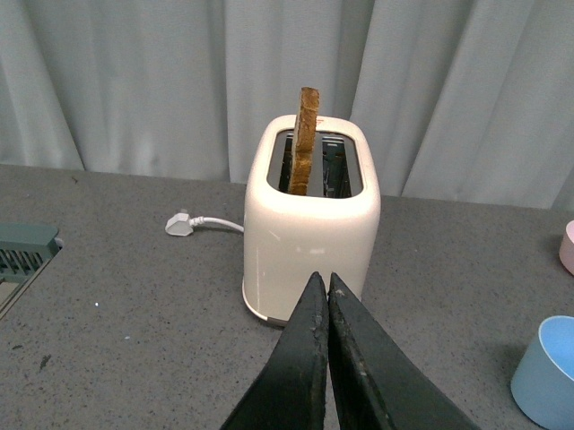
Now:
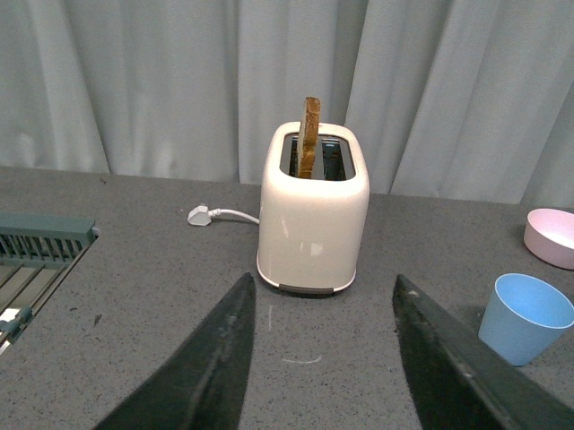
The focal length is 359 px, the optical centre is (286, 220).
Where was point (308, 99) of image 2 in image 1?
[303, 91]
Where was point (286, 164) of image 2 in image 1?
[276, 172]
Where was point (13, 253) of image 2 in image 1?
out of view
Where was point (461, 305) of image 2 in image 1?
[488, 342]
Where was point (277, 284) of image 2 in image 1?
[265, 317]
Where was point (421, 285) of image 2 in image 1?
[439, 314]
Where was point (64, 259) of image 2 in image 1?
[25, 271]
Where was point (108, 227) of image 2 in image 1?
[74, 237]
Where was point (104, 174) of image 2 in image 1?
[76, 171]
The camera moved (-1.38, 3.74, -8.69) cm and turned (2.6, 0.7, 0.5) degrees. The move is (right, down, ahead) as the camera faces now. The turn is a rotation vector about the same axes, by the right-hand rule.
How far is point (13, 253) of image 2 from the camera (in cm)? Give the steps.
Same point in image 1: out of view, so can't triangulate
Depth ≈ 59.8 cm
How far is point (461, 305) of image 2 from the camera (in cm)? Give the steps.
Same point in image 1: (488, 342)
Lens distortion: small
With the camera's turn undone = (488, 342) rotated by (-2.6, -0.7, -0.5) degrees = (487, 358)
Disparity in y = 358 − 305 = 53 px
Pixels from centre = 358 − 220 = 138 px
Depth = (focal length × move down − pixels from centre × move ahead) ÷ disparity = (359 × 3.74 − 138 × (-8.69)) ÷ 53 = (1342.66 − (-1199.22)) ÷ 53 = 2541.88 ÷ 53 = 48.0 cm
